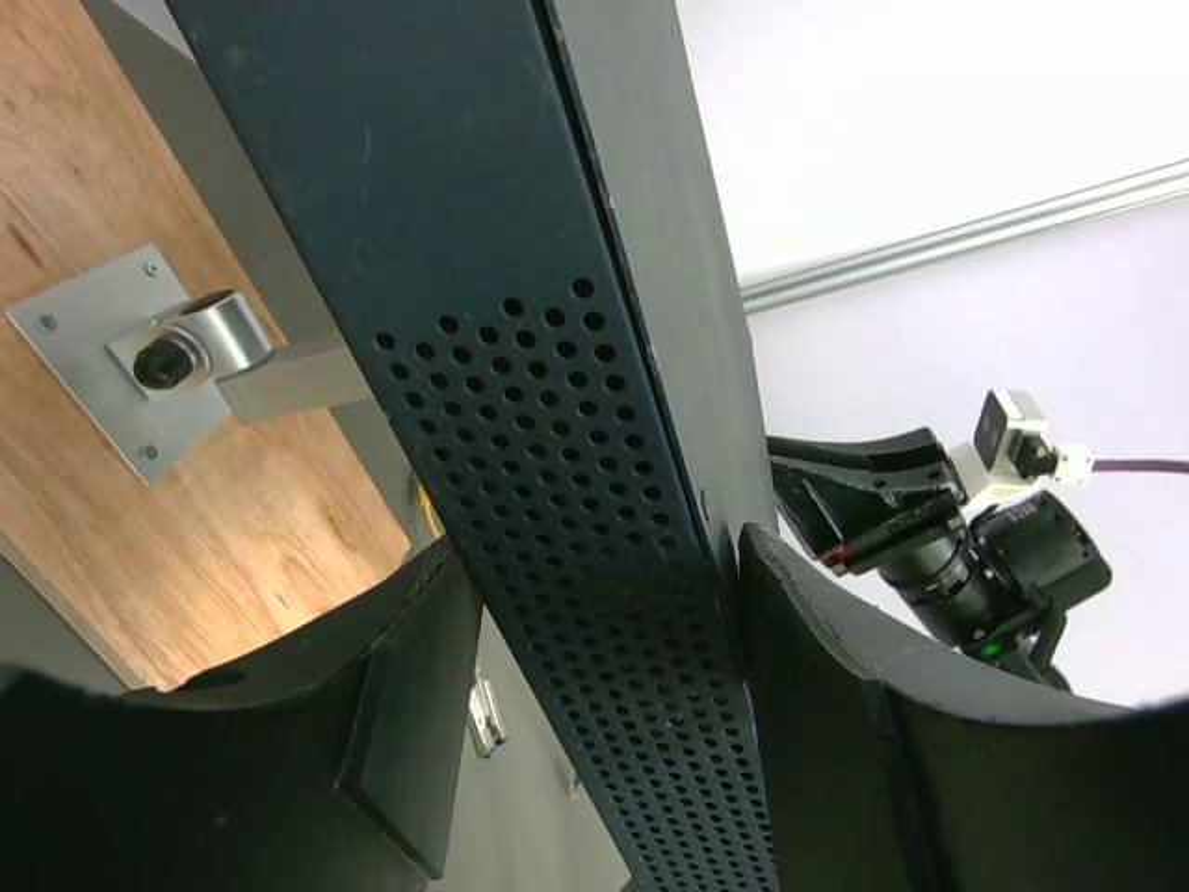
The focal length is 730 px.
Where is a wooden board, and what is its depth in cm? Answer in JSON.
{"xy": [182, 571], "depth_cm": 37.5}
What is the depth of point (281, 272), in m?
0.507
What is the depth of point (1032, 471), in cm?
42.7
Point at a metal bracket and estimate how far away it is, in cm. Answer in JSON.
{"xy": [158, 363], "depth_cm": 34.1}
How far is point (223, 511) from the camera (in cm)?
40.7
